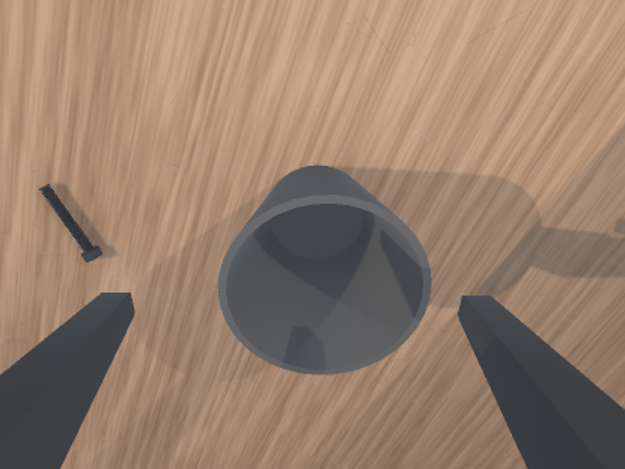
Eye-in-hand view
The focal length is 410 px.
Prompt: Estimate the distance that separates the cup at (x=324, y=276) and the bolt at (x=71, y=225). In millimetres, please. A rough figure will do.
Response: 134 mm

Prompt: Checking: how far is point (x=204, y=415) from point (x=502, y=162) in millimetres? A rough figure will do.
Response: 247 mm

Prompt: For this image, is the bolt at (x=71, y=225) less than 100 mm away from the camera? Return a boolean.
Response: false

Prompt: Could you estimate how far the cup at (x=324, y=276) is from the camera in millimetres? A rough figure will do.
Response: 215 mm

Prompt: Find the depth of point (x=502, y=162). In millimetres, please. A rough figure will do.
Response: 211 mm

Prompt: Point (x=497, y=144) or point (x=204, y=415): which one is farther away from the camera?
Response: point (x=204, y=415)

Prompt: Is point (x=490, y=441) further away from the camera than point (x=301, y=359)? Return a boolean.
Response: true

